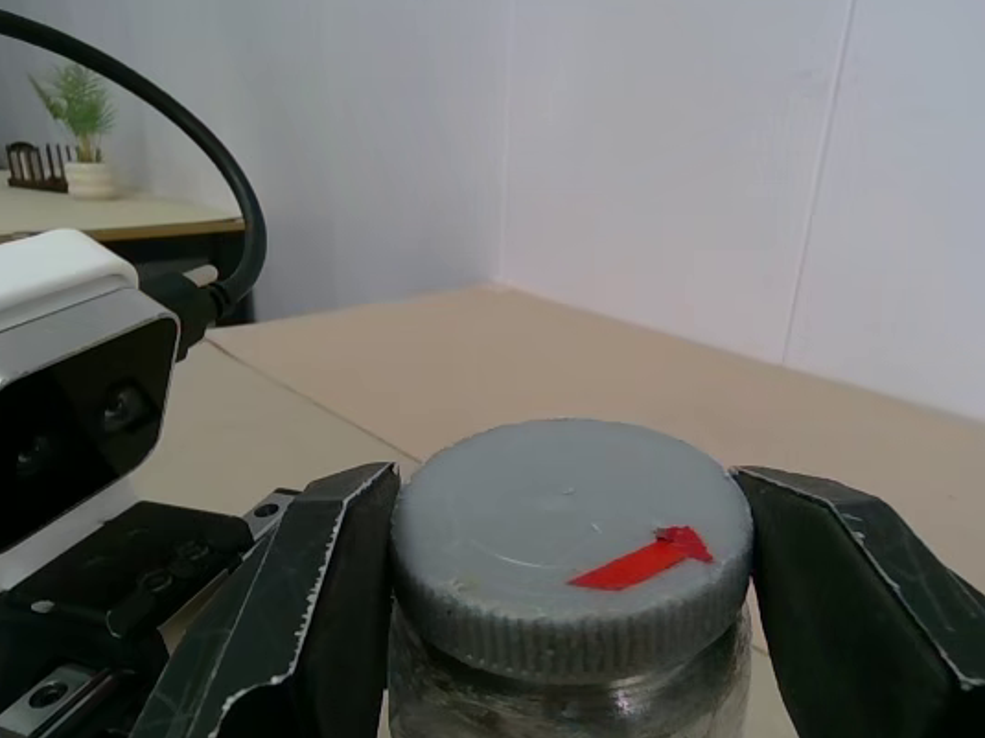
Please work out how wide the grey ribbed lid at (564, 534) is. 4.1 cm
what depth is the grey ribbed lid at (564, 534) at 8.5 cm
